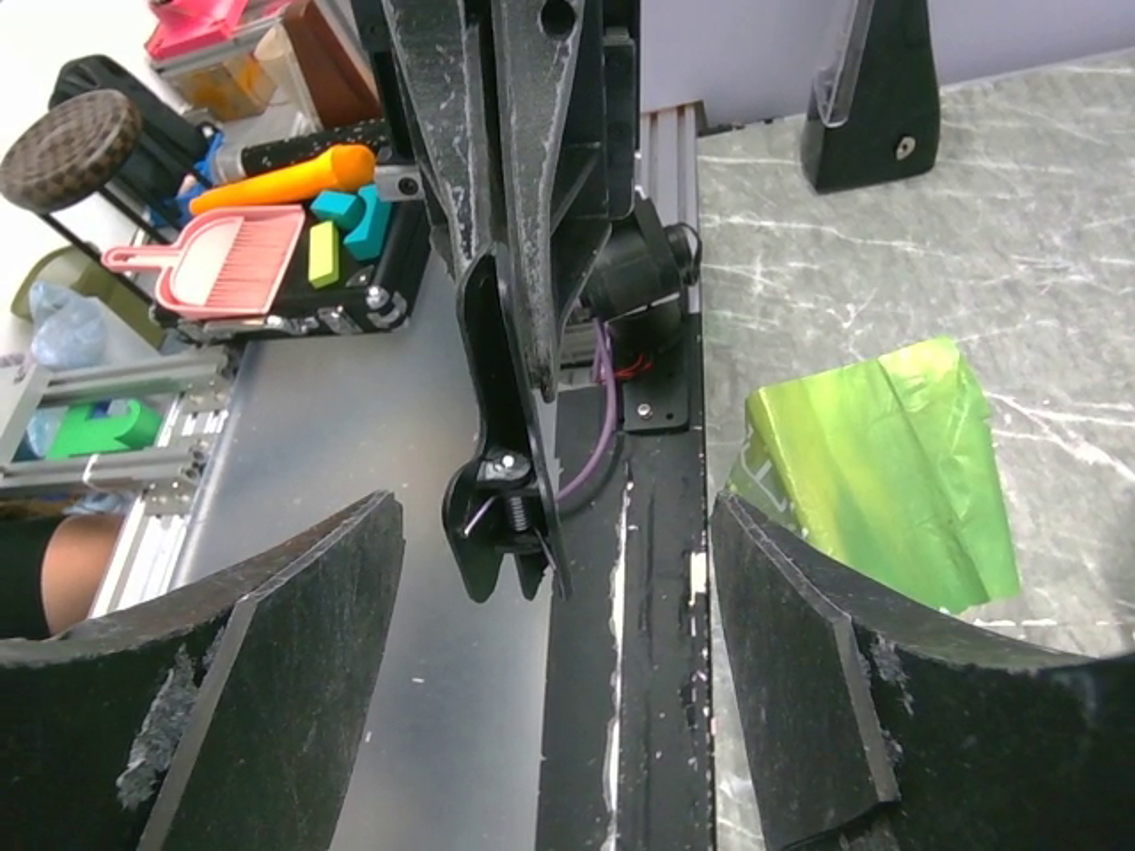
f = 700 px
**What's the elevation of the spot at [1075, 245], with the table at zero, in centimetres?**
around 0.0 cm

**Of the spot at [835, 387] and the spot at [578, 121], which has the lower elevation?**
the spot at [835, 387]

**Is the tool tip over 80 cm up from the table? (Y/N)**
N

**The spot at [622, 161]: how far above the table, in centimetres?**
around 36.5 cm

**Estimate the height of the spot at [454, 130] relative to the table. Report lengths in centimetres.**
around 41.2 cm

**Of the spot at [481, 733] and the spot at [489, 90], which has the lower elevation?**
the spot at [481, 733]

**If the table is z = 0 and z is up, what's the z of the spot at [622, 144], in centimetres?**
around 37.0 cm

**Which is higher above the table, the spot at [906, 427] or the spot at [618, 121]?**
the spot at [618, 121]

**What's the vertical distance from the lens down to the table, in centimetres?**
around 49.9 cm

